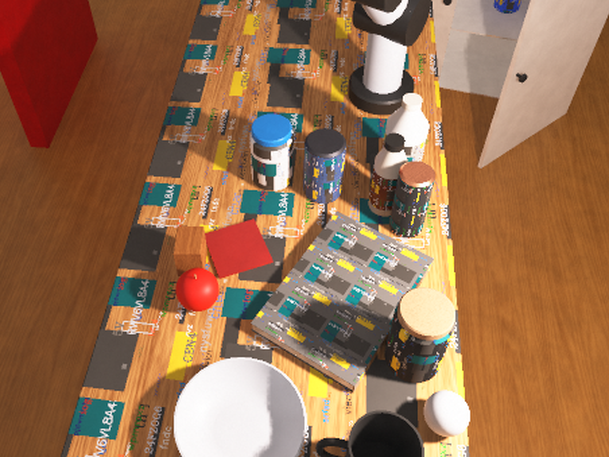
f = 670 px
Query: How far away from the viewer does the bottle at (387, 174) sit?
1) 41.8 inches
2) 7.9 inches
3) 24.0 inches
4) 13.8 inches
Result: 1) 41.8 inches
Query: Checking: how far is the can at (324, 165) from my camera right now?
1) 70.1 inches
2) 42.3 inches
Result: 2) 42.3 inches
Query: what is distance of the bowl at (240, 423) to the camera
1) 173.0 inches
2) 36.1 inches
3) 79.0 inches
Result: 2) 36.1 inches
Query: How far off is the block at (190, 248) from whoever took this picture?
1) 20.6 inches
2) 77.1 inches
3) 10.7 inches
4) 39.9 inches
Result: 4) 39.9 inches
